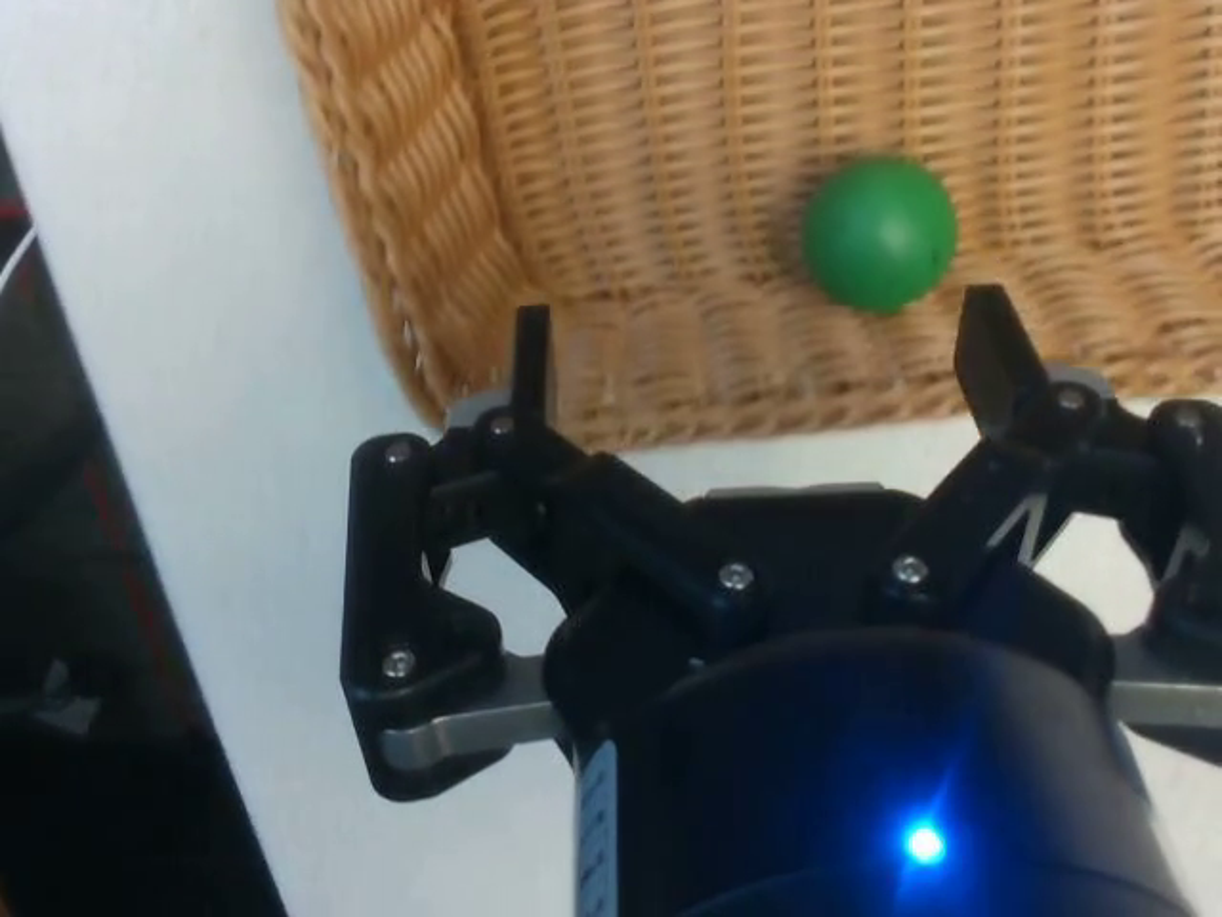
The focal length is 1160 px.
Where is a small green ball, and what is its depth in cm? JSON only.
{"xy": [877, 234], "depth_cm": 33.4}
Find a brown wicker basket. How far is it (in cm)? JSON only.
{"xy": [400, 172], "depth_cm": 32.3}
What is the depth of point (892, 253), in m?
0.335
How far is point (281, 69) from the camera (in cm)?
36.2
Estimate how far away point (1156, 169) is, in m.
0.344
